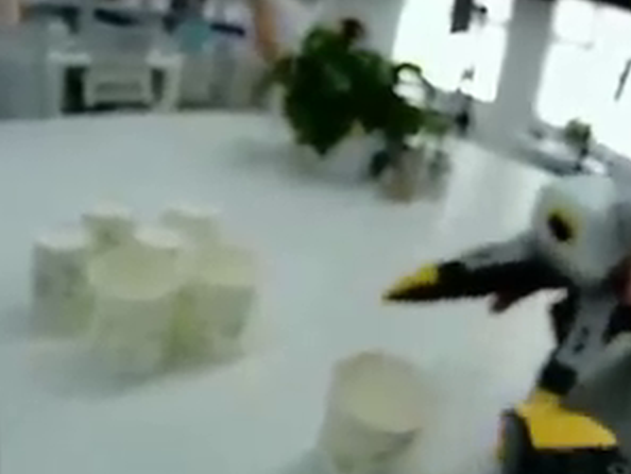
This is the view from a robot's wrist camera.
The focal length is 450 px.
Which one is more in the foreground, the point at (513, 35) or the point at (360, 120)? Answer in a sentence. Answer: The point at (360, 120) is closer to the camera.
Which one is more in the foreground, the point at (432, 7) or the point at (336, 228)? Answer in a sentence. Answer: The point at (336, 228) is closer to the camera.
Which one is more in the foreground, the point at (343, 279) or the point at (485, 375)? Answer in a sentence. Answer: The point at (485, 375) is closer to the camera.
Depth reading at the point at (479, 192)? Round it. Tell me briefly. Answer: About 116 centimetres from the camera.
